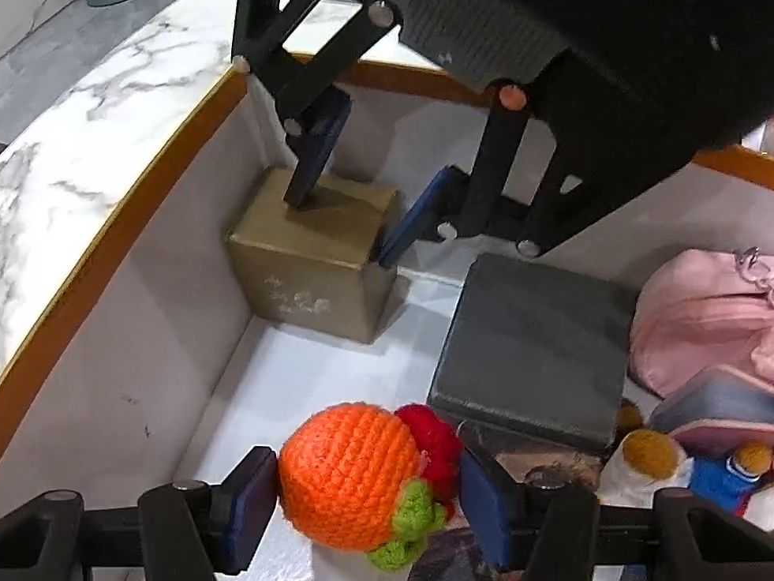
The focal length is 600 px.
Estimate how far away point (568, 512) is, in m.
0.097
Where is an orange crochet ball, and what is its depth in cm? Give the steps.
Location: (345, 462)
Edge pixels: (315, 541), (375, 405)
Span in the image = sqrt((375 - 315)^2 + (541 - 405)^2) = 149 px
True span ≈ 4.0 cm
Distance = focal length * true span / span in the image = 600 * 4.0 / 149 = 16.1 cm
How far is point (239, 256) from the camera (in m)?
0.248
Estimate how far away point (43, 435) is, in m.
0.163
